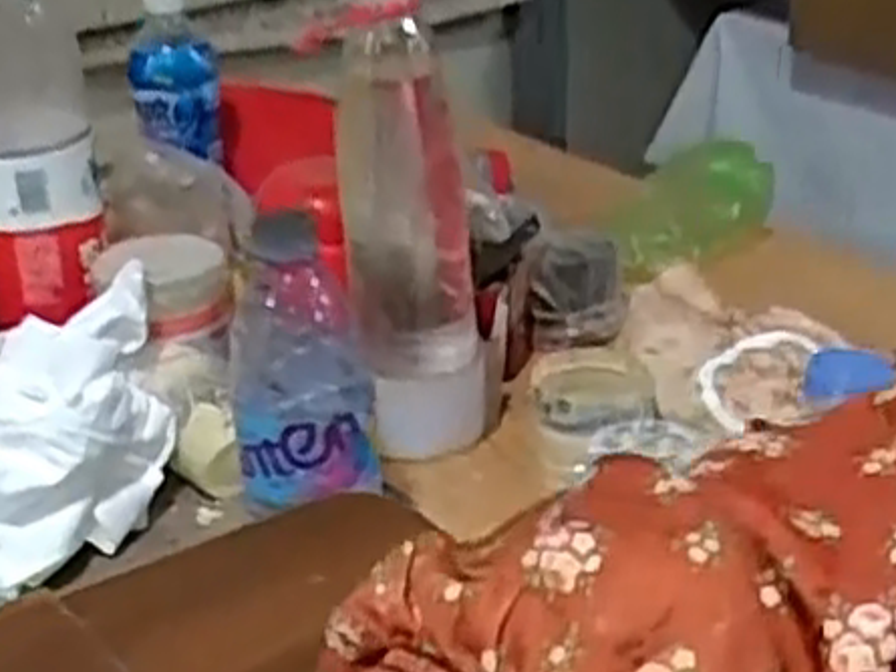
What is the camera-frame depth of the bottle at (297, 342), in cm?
65.1
